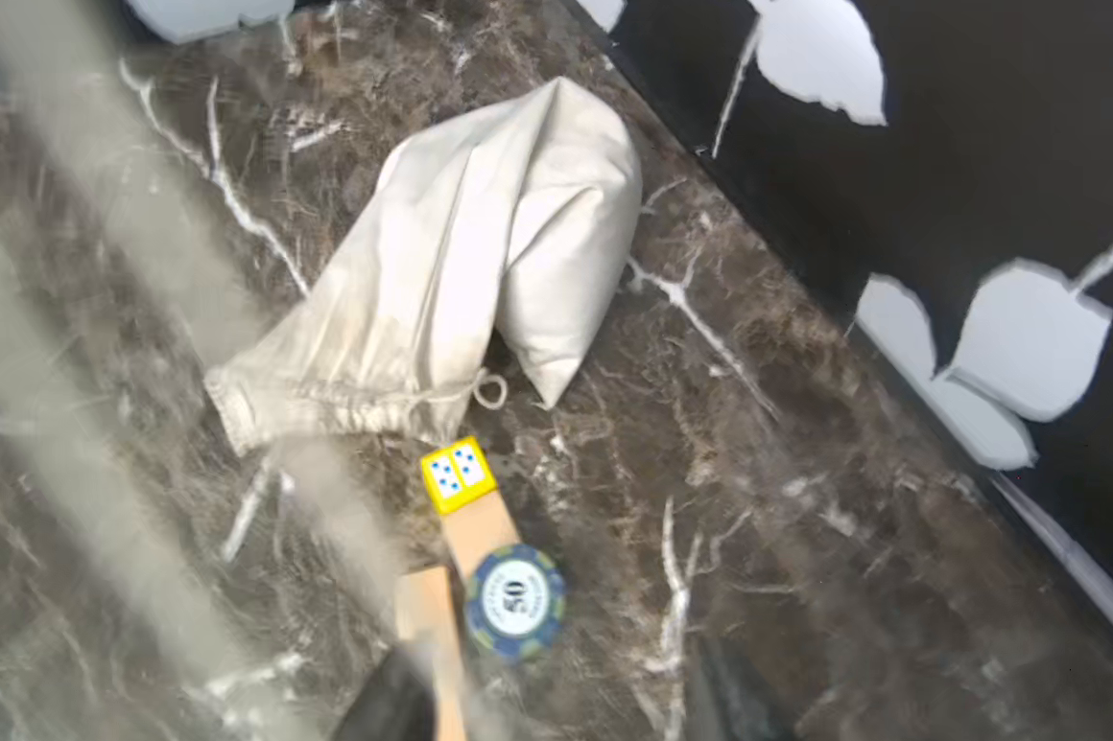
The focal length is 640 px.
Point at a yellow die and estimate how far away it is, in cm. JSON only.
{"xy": [457, 474], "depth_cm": 32.2}
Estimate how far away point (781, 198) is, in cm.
49.0
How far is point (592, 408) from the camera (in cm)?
38.1
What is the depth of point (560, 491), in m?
0.354
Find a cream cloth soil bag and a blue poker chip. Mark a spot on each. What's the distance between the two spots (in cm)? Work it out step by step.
Cream cloth soil bag: at (488, 238), depth ≈ 32.8 cm
Blue poker chip: at (514, 589), depth ≈ 26.4 cm
Offset across the image ≈ 14.0 cm
Depth offset = 32.8 - 26.4 = 6.4 cm
Straight-line distance = √(offset across the image² + depth offset²) = √(14.0² + 6.4²) = 15.4 cm
